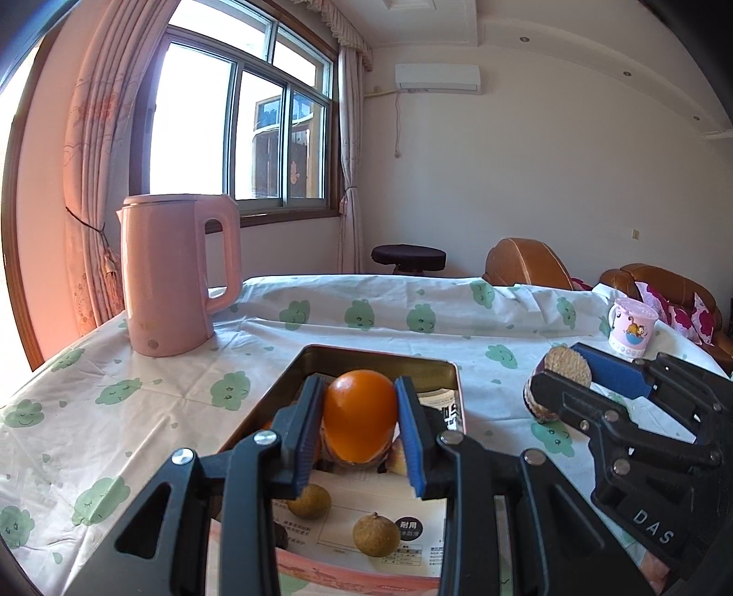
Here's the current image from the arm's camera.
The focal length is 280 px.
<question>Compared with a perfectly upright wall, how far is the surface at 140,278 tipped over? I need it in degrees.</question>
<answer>5°.</answer>
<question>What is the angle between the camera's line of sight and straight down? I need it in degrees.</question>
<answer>71°.</answer>
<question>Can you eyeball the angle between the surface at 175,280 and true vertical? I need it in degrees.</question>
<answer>4°.</answer>
